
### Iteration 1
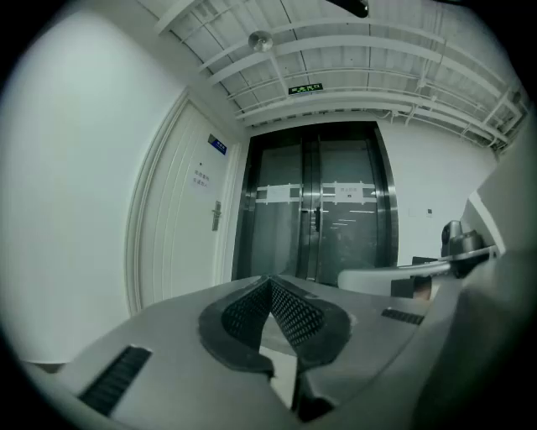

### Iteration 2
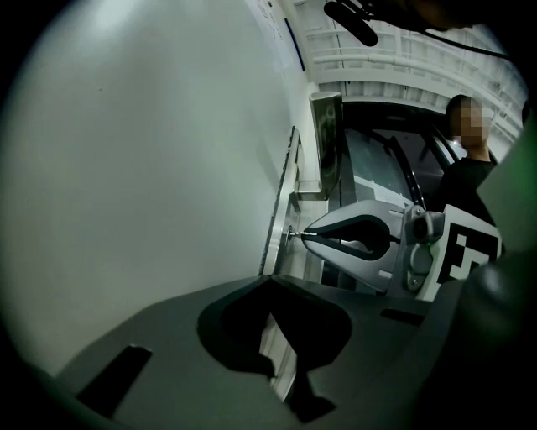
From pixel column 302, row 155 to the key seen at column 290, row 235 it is 0.18 m.
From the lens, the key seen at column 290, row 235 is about 0.16 m away.
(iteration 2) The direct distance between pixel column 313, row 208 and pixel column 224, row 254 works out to 0.20 m.
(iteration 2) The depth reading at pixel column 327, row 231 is 0.14 m.
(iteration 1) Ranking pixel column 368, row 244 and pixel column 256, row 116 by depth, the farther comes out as pixel column 256, row 116.
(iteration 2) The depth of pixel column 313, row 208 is 0.24 m.
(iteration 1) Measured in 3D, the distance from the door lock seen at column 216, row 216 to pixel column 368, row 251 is 1.79 m.
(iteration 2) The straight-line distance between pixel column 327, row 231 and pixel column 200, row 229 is 0.13 m.
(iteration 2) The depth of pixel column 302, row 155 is 0.25 m.
